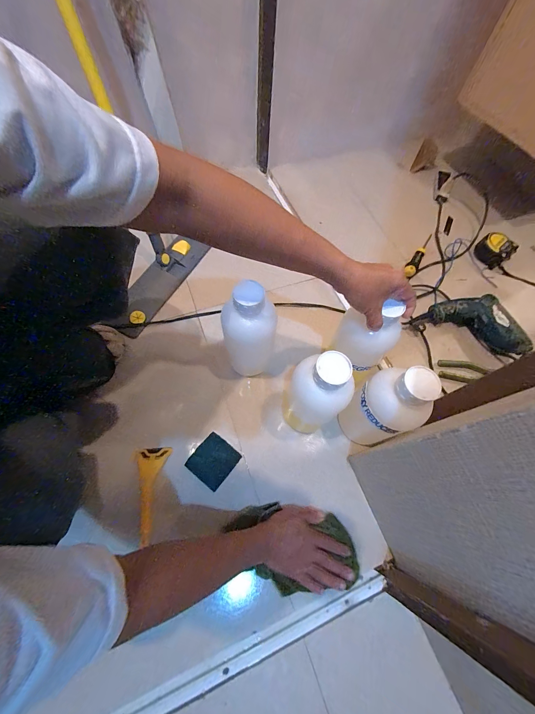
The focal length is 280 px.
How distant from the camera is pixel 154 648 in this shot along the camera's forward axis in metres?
0.410

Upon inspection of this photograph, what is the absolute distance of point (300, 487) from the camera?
0.499 m

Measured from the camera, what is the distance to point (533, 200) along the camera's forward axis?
89.1 cm

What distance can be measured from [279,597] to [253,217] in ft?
1.833

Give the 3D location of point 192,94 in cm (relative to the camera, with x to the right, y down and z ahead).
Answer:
(-23.0, -80.4, 84.6)

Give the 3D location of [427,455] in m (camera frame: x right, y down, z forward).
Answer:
(0.174, 0.108, 0.300)

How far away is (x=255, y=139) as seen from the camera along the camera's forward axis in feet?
3.054

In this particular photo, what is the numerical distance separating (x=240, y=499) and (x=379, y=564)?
25.8cm

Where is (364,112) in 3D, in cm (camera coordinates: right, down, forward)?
(36.4, -91.3, 103.0)

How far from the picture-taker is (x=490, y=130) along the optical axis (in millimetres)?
826

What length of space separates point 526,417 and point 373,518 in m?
0.376

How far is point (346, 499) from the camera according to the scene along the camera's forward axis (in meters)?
0.490

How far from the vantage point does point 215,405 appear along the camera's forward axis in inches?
22.02

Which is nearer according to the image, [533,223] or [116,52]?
[116,52]

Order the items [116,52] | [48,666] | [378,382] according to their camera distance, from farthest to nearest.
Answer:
[116,52]
[378,382]
[48,666]

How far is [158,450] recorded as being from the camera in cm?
51.1

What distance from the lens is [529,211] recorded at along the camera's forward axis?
90.9cm

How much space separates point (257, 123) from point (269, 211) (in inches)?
33.22

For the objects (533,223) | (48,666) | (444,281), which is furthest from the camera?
(533,223)

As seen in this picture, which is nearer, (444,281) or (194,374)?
(194,374)

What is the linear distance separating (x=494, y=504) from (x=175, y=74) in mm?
1199

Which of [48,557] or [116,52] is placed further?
[116,52]

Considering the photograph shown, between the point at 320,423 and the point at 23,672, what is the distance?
18.09 inches
